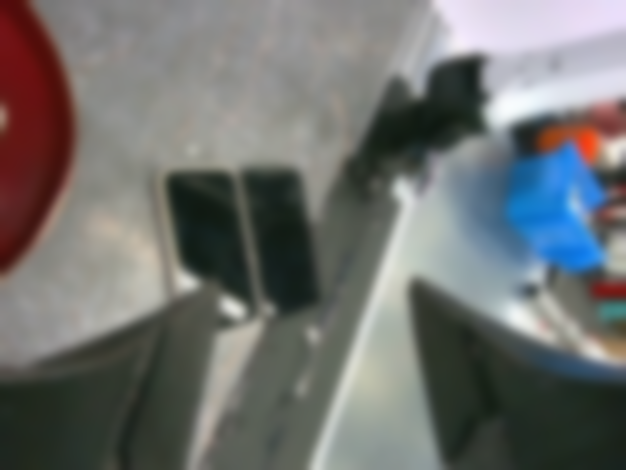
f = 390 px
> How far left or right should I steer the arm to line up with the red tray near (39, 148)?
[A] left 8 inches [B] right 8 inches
A
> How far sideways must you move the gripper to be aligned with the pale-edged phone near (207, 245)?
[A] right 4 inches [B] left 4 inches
B
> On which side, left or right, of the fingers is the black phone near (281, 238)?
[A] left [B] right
A
